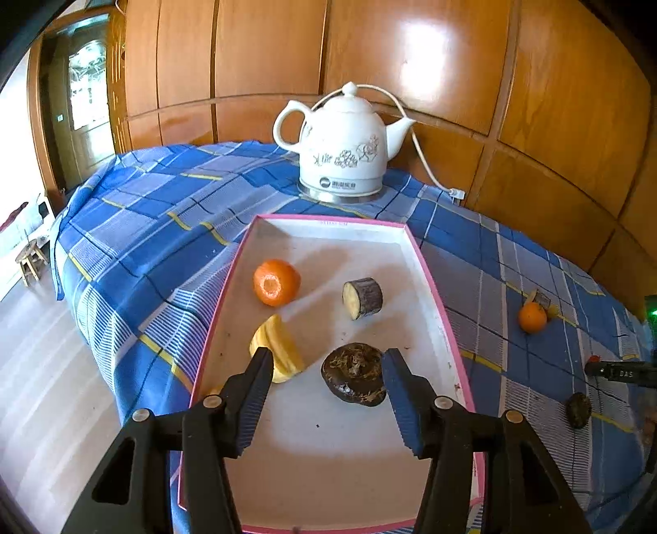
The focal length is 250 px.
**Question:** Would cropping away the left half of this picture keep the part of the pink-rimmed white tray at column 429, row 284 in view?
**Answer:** yes

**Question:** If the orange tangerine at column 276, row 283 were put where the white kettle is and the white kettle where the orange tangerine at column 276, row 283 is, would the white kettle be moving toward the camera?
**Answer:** yes

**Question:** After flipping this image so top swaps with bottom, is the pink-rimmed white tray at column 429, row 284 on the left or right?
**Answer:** right

